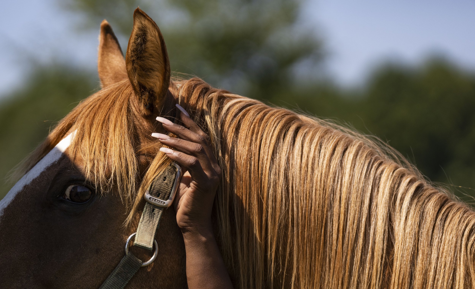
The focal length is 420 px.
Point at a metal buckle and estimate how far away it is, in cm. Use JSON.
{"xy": [172, 193], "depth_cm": 58.4}
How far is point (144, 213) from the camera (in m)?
0.580
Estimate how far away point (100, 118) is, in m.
0.618
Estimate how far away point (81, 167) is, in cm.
58.2
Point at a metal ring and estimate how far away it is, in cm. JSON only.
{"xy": [152, 257], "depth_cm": 57.5}
